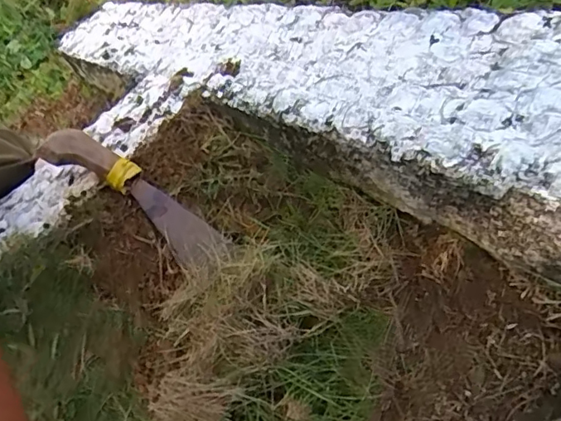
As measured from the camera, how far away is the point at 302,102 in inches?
18.68

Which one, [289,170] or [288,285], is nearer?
[288,285]

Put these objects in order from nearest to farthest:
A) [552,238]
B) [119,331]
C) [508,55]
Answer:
[552,238] < [508,55] < [119,331]

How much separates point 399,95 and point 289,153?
0.147 meters

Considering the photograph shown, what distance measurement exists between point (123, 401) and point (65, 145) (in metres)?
0.276

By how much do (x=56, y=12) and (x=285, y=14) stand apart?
3.531 ft

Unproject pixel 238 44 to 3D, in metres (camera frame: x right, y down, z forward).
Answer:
(-0.053, -0.207, 0.649)

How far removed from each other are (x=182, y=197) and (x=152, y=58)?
280 mm

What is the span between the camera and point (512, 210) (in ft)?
1.026

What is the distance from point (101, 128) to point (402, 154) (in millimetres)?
451

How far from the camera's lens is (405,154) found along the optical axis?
367mm

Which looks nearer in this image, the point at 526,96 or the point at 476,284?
the point at 526,96

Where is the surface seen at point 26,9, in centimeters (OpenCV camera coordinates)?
(-72.0, -57.0, 147.9)

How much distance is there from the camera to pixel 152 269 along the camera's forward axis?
1.844 feet

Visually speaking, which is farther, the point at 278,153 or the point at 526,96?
the point at 278,153

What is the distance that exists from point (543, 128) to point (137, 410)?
425 millimetres

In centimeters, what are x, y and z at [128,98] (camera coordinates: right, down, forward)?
(-20.4, -15.0, 69.6)

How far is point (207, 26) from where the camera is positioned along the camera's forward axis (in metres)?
0.754

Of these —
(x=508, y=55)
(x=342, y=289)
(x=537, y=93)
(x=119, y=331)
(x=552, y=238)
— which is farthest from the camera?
(x=119, y=331)

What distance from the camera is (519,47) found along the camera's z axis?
1.241ft

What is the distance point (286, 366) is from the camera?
43.1 cm

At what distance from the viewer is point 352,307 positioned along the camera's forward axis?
45.2cm

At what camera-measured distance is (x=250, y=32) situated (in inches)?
25.81
